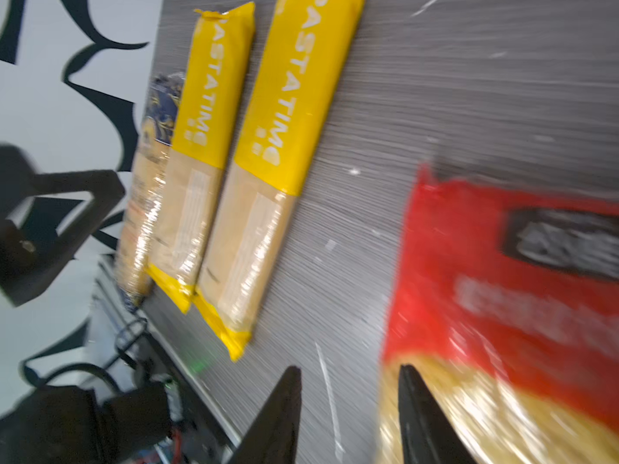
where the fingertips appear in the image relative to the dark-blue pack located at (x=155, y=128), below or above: below
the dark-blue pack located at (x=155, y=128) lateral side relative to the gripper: left
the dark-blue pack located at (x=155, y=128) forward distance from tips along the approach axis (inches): 11.5
